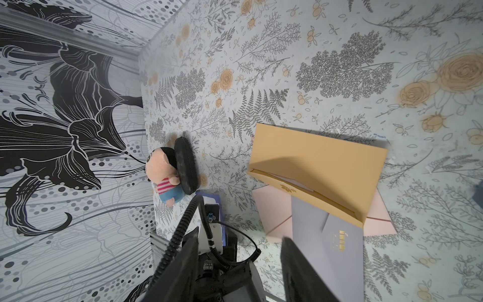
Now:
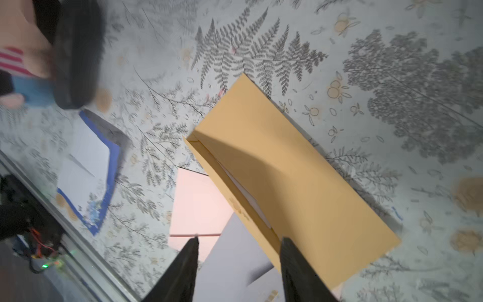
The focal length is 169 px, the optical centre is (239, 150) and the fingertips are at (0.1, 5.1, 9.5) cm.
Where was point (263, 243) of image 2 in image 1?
[316, 201]
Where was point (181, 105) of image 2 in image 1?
[237, 157]
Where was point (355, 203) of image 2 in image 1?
[347, 146]
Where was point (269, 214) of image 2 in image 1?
[307, 183]
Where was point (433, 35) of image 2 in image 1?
[328, 46]
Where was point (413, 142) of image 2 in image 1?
[357, 94]
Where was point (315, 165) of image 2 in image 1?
[316, 141]
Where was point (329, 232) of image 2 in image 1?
[345, 172]
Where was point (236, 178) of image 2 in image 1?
[281, 175]
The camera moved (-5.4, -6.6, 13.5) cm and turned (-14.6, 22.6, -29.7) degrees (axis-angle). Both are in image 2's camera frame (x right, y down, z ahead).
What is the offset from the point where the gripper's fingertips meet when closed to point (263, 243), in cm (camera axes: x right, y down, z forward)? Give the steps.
In image 1: (316, 201)
Lens distortion: small
Corrected for the turn = (316, 201) rotated by (14.6, -22.6, 29.7) degrees = (225, 167)
Shift in y = 167 − 243 = -76 px
Pixels from centre = 167 − 150 = 17 px
Depth = (focal length × move down − pixels from centre × move ahead) / shift = (169 × (-6.6) − 17 × 13.5) / (-76) = (-1115.4 − 229.5) / (-76) = -1344.9 / (-76) = 17.7 cm
Right of the camera ≈ 2.6 cm
Down from the camera ≈ 9.0 cm
Offset = (right, down, depth) − fingertips = (2.6, 9.0, 17.7) − (0.1, 5.1, 9.5) = (2.5, 3.9, 8.2) cm
Between the fingers? no
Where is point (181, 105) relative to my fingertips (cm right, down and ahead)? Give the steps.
In image 1: (237, 157)
Lens distortion: small, but non-square pixels can throw off triangulation
Depth ≈ 22.8 cm
Right of the camera ≈ -7.8 cm
Down from the camera ≈ -5.7 cm
Offset = (right, down, depth) − fingertips = (-7.8, -5.7, 22.8) − (0.1, 5.1, 9.5) = (-7.9, -10.8, 13.3) cm
Between the fingers? no
